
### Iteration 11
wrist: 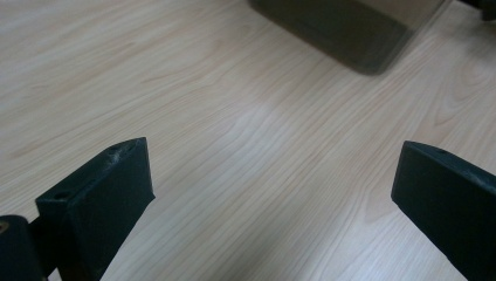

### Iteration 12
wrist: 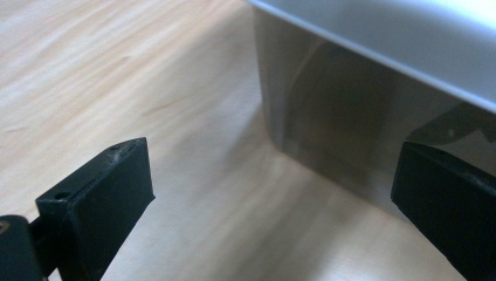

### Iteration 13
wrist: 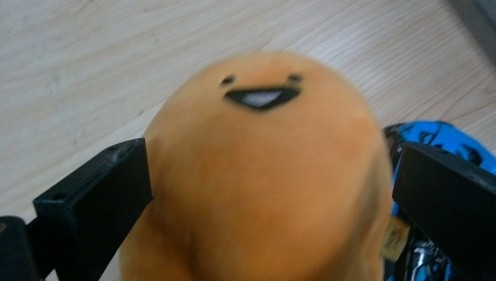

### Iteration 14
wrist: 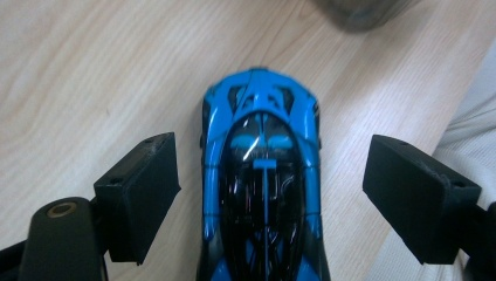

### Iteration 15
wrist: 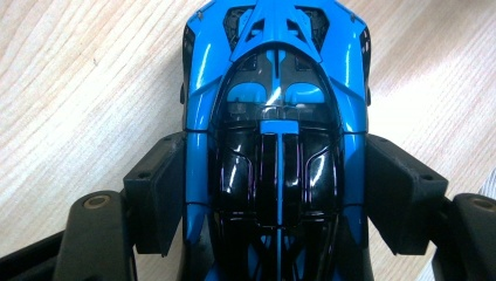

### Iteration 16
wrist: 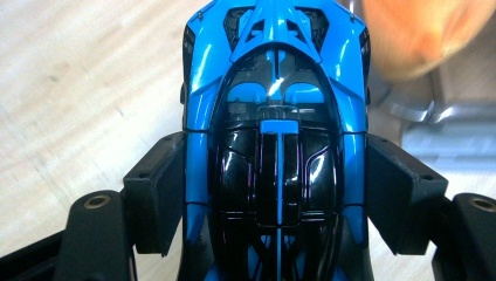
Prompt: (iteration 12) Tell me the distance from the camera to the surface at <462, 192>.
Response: 2.6 inches

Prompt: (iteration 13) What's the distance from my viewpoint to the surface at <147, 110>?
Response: 8.0 inches

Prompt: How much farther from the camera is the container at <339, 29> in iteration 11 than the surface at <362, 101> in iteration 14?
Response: 5.2 inches

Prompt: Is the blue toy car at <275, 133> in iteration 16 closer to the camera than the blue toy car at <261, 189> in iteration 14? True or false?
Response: true

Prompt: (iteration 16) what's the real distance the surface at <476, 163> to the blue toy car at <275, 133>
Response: 10.4 inches

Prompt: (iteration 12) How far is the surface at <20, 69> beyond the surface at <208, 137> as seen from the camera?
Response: 1.2 inches

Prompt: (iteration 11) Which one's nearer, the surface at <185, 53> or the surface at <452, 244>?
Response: the surface at <452, 244>

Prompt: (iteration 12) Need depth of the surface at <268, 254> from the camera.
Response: 5.7 inches

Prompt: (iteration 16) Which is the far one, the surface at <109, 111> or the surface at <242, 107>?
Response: the surface at <109, 111>

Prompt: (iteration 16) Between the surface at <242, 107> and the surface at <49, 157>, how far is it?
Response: 10.4 inches

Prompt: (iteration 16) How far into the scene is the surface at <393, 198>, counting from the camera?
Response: 2.9 inches

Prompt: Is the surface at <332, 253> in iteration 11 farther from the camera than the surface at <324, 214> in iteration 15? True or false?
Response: true

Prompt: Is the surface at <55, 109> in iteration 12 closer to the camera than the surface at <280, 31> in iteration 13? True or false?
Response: true

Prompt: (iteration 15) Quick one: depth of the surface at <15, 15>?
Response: 4.9 inches

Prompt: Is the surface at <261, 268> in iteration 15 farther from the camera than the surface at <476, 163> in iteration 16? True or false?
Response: false

